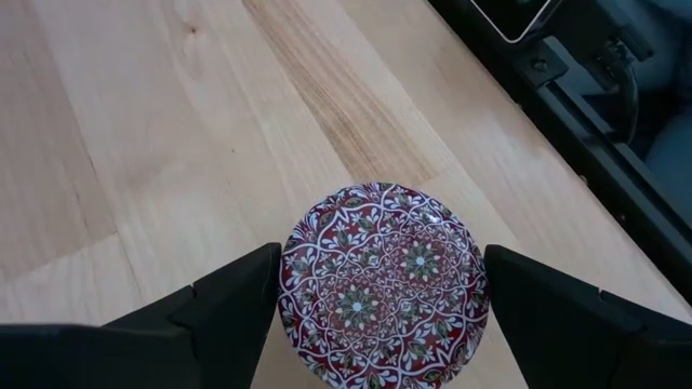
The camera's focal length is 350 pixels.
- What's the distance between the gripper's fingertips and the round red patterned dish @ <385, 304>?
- 1.7 centimeters
